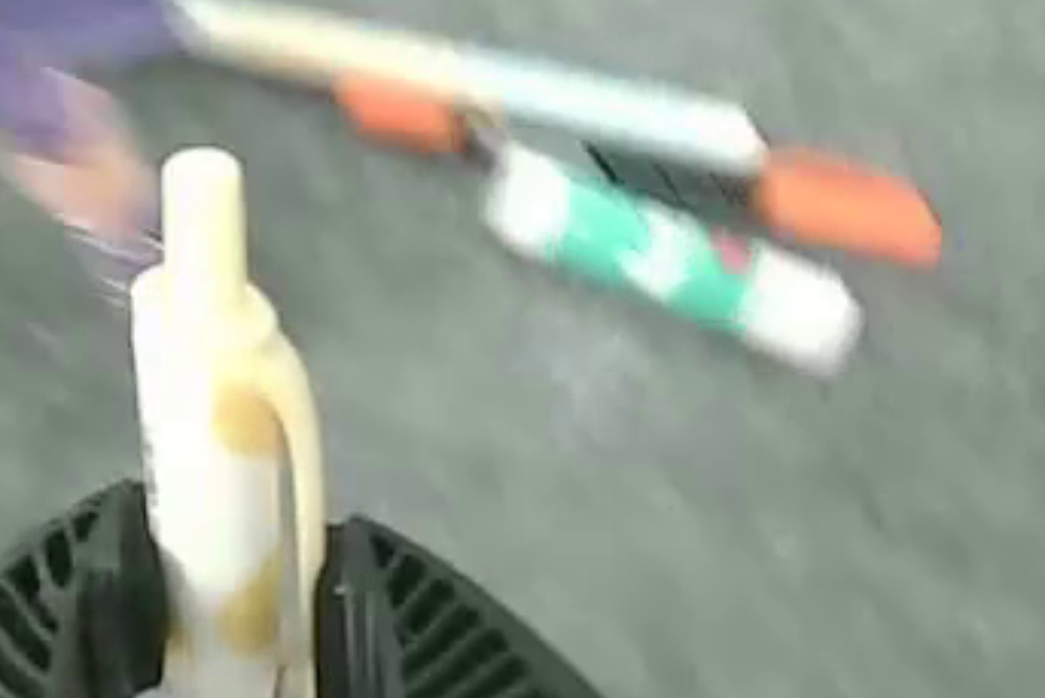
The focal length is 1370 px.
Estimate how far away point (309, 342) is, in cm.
32.1
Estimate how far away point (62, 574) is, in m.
0.124
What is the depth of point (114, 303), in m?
0.321
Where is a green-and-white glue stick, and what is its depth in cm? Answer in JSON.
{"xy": [784, 306], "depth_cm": 31.0}
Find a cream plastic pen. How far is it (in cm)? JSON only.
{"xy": [223, 385], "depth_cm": 11.7}
